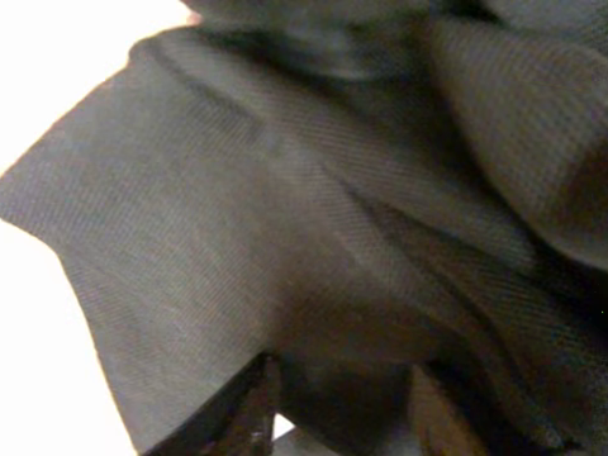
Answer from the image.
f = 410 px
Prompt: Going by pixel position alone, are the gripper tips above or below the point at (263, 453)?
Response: above

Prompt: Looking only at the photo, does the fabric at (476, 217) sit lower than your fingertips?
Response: no

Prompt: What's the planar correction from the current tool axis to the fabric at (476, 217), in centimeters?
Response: right: 2 centimetres, up: 4 centimetres

